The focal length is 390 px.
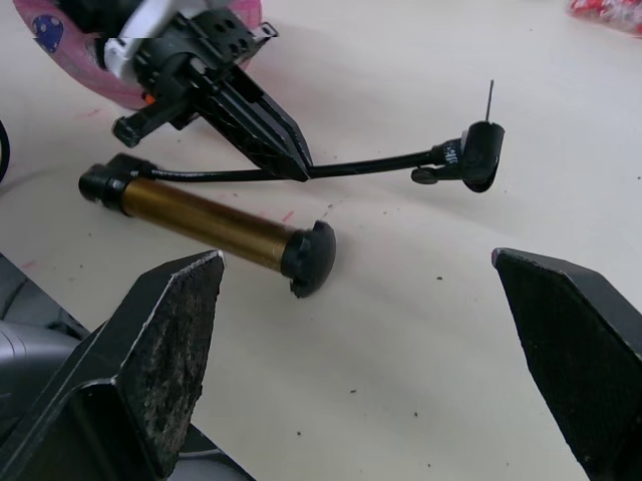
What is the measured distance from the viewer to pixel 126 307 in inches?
2.67

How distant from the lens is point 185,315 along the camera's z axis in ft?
0.253

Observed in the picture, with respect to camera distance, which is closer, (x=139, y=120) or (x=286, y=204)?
(x=139, y=120)

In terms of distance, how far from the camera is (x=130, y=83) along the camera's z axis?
0.645 ft

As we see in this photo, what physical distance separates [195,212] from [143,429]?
0.198 meters

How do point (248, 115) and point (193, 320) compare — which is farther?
point (248, 115)

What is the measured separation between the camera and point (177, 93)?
7.23 inches

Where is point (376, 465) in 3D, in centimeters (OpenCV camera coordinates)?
(2.7, 10.8, 18.4)

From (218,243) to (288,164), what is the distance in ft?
0.230

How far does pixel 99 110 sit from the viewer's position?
0.357m

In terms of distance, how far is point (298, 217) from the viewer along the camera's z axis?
10.82 inches

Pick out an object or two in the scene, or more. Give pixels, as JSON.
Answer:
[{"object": "hose", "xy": [376, 164]}]

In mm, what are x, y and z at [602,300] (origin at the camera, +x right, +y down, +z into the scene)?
(50, 11, 68)

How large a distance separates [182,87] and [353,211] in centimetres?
13.9

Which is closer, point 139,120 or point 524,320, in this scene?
point 524,320

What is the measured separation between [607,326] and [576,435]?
23 mm

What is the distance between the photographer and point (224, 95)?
0.191 meters

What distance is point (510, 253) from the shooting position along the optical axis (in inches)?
3.78
